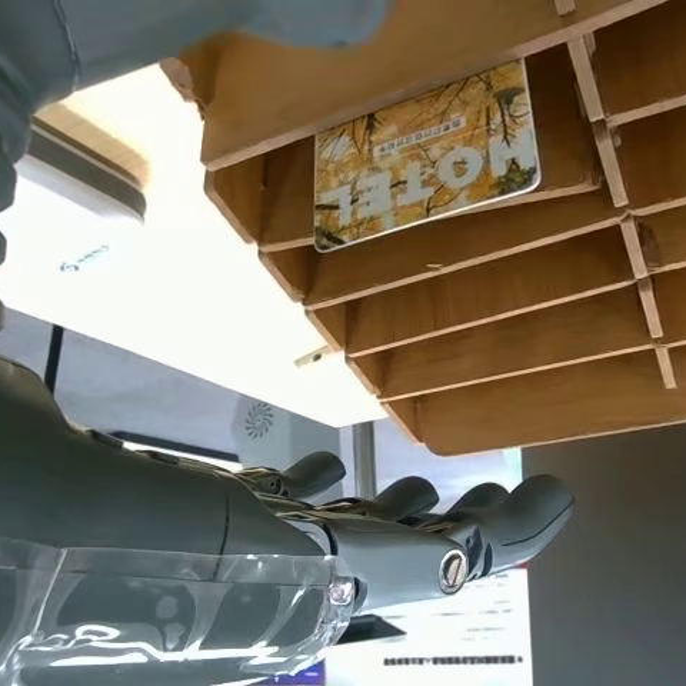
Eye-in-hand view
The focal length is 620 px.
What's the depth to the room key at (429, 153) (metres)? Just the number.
0.139
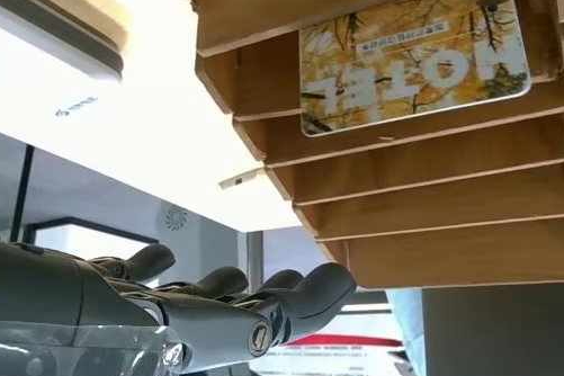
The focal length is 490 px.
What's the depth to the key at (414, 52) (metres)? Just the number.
0.122
